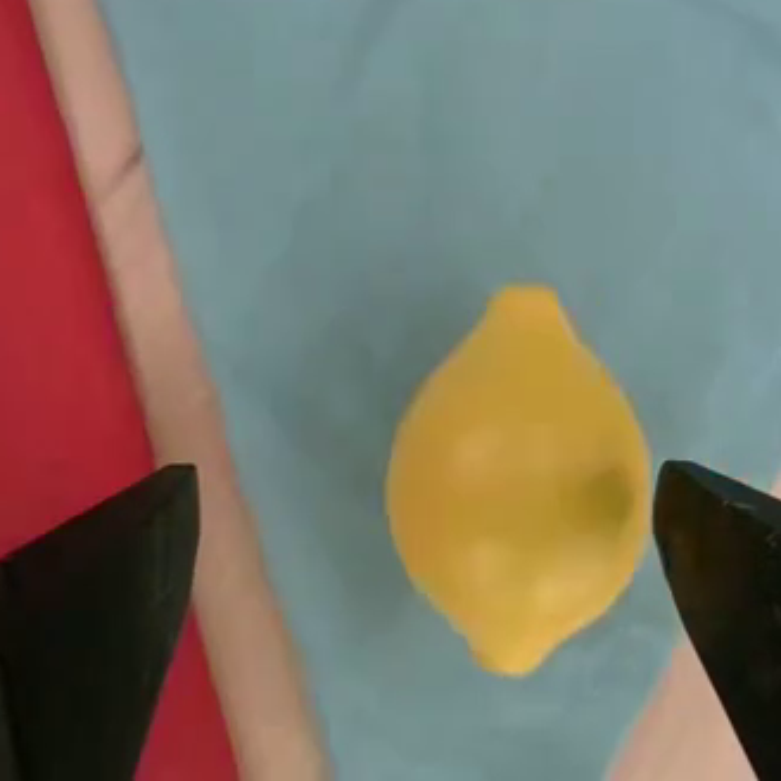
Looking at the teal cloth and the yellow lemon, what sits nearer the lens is the yellow lemon.
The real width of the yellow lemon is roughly 4.5 cm.
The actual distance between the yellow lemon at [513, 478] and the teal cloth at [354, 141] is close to 6.9 cm.
